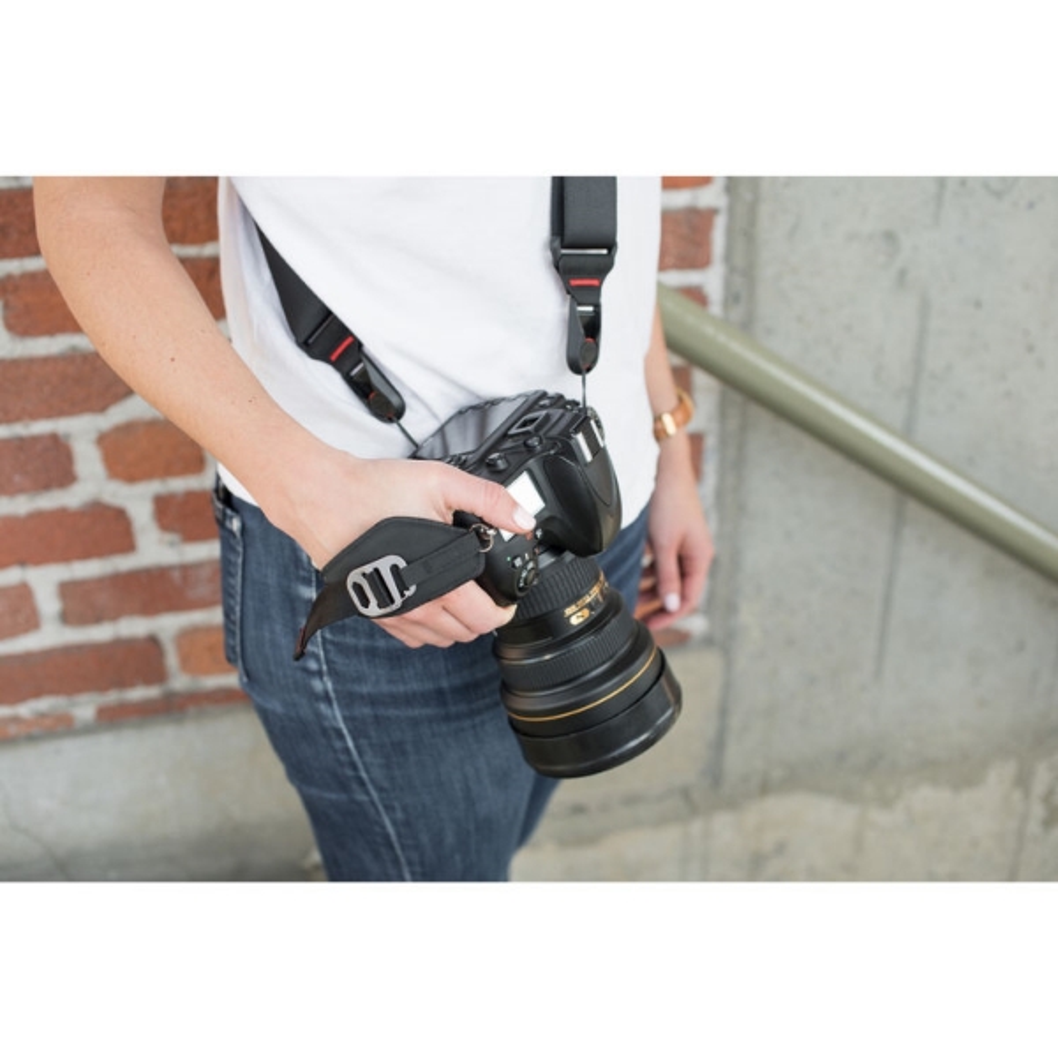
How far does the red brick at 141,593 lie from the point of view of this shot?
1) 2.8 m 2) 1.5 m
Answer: 2) 1.5 m
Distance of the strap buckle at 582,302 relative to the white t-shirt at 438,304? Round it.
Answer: 0.1 m
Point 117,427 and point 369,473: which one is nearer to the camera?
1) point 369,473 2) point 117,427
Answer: 1) point 369,473
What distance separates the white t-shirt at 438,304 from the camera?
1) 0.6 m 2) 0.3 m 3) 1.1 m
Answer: 3) 1.1 m
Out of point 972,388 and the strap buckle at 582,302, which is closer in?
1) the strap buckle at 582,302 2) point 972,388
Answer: 1) the strap buckle at 582,302
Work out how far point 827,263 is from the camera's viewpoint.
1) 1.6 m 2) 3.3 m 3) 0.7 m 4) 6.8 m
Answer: 1) 1.6 m
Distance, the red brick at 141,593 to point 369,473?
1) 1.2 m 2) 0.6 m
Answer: 2) 0.6 m
